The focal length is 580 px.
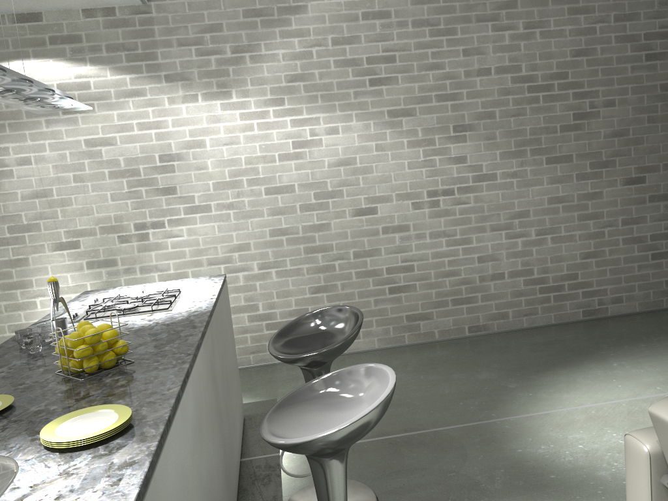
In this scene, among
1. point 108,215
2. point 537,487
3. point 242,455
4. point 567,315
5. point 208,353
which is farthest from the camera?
point 567,315

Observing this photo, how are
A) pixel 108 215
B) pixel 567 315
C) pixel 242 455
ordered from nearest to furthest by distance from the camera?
pixel 242 455
pixel 108 215
pixel 567 315

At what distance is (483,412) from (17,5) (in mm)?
4317

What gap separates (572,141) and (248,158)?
2788 millimetres

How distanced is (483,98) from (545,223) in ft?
4.00

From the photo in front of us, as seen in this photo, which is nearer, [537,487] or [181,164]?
[537,487]

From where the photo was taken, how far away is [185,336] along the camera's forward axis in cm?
231

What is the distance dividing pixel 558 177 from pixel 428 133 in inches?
48.0

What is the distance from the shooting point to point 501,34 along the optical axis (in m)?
4.82

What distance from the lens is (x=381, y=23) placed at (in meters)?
4.70

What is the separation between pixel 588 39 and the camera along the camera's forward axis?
4919mm

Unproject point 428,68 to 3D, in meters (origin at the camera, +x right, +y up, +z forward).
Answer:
(0.78, 1.51, 4.79)

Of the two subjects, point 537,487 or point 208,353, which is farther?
point 537,487

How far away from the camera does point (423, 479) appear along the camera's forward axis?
2898mm

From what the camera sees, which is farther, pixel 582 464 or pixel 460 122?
pixel 460 122

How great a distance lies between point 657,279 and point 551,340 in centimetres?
134

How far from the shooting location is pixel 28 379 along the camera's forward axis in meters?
1.97

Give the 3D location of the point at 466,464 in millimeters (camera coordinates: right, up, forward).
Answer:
(688, -1110, 2998)

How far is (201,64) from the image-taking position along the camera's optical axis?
180 inches

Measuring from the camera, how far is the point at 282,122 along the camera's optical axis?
4.70 m

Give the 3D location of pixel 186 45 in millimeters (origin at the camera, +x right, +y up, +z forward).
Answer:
(-1160, 1611, 4542)

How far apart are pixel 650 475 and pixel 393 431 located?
167cm

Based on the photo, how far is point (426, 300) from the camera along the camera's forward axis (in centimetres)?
503
